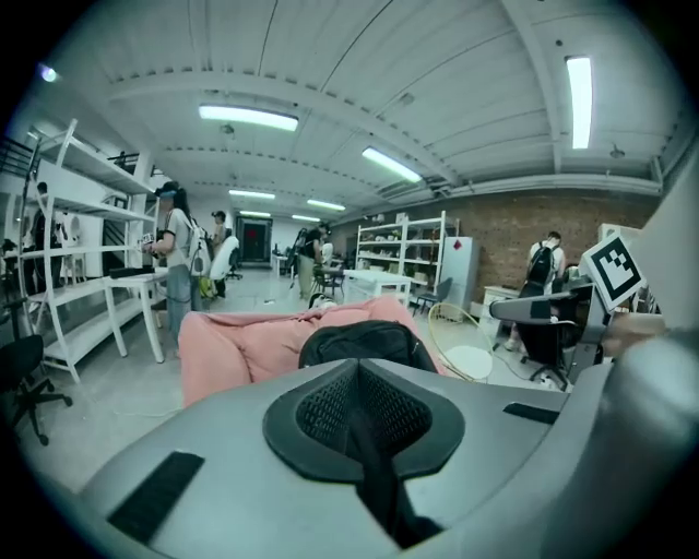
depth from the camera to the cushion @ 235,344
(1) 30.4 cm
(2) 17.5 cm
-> (1) 30.4 cm
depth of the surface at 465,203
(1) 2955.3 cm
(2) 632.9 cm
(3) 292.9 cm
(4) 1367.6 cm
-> (3) 292.9 cm
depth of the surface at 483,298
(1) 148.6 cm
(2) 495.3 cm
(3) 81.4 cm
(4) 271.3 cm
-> (4) 271.3 cm
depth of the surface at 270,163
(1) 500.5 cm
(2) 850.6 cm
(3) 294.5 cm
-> (3) 294.5 cm
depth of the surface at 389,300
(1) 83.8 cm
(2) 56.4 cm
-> (2) 56.4 cm
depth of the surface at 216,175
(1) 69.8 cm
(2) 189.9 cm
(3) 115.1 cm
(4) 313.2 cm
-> (4) 313.2 cm
